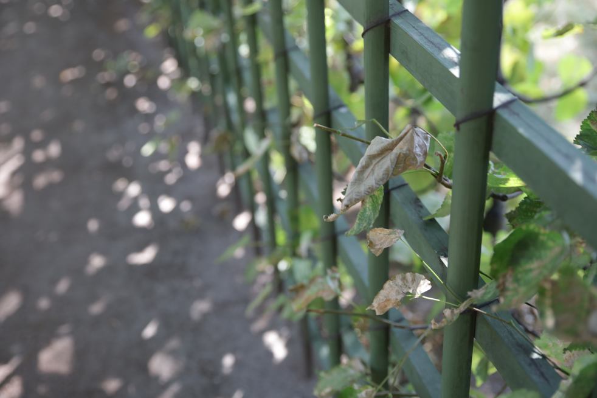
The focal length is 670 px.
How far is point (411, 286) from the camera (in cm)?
53.7
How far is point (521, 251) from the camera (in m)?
0.413
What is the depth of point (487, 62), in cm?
43.6
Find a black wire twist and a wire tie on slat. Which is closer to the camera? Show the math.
Black wire twist: at (382, 22), depth ≈ 55.9 cm
Wire tie on slat: at (483, 113), depth ≈ 45.1 cm
Depths: 45.1 < 55.9
Closer: wire tie on slat
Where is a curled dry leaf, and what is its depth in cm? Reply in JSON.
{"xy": [385, 164], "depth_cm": 49.2}
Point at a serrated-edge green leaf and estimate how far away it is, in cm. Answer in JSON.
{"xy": [368, 212], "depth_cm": 53.0}
